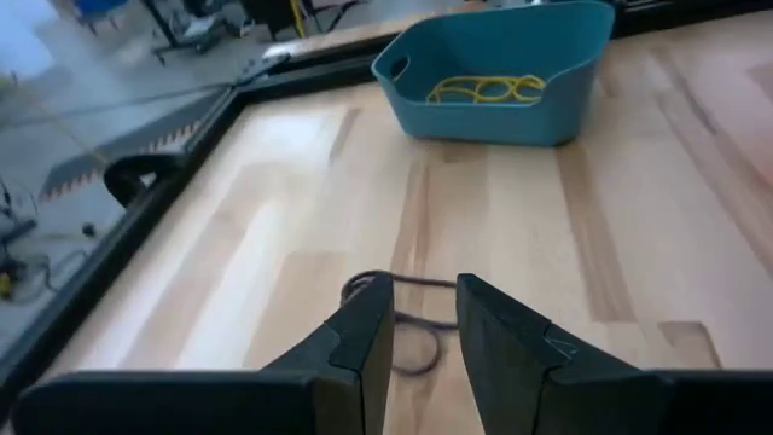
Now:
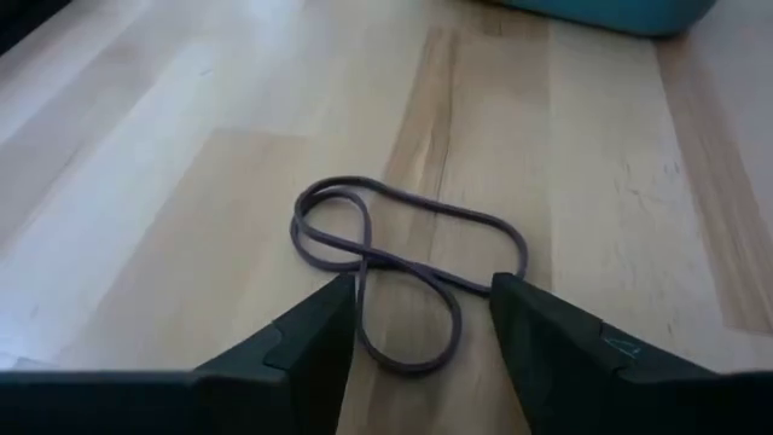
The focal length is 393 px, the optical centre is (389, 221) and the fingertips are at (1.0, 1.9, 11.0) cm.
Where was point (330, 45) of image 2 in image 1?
[351, 187]
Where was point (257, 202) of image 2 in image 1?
[320, 295]
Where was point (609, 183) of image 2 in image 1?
[525, 248]
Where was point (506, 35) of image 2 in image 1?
[460, 161]
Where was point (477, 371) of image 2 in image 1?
[450, 375]
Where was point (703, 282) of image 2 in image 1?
[580, 299]
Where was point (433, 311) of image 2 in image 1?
[424, 342]
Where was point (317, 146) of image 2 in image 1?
[351, 256]
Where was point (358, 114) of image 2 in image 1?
[372, 231]
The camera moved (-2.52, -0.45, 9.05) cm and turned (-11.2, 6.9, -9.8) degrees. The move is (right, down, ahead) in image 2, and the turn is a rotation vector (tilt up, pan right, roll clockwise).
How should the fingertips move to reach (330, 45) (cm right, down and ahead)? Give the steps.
Match in image 1: (351, 187)
Lens distortion: small
With the camera's turn undone = (351, 187) rotated by (11.2, -6.9, 9.8) degrees = (314, 95)
Disparity in y = 95 - 45 = 50 px
Pixels from centre = 95 - 221 = -126 px
Depth = (focal length * move down - pixels from centre * move ahead) / disparity = (393 * (-0.45) - (-126) * 9.05) / 50 = (-176.85 - (-1140.3)) / 50 = 963.45 / 50 = 19.3 cm
Right of the camera = (x - centre x) * depth / focal length = (330 - 389) * 19.3 / 393 = -2.9 cm
Down from the camera = (y - centre y) * depth / focal length = (45 - 221) * 19.3 / 393 = -8.6 cm
Offset = (right, down, depth) - fingertips = (-2.9, -8.6, 19.3) - (1.0, 1.9, 11.0) = (-3.9, -10.5, 8.3) cm
Between the fingers? no
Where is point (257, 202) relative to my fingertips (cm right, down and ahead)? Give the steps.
Match in image 1: (320, 295)
Lens distortion: small
With the camera's turn undone = (320, 295) rotated by (11.2, -6.9, 9.8) degrees = (266, 202)
Disparity in x = 266 - 257 = 9 px, too small to triangulate
Depth by eye ≈ 13.5 cm
Right of the camera = (x - centre x) * depth / focal length = (257 - 389) * 13.5 / 393 = -4.5 cm
Down from the camera = (y - centre y) * depth / focal length = (202 - 221) * 13.5 / 393 = -0.7 cm
Offset = (right, down, depth) - fingertips = (-4.5, -0.7, 13.5) - (1.0, 1.9, 11.0) = (-5.5, -2.6, 2.5) cm
Between the fingers? no
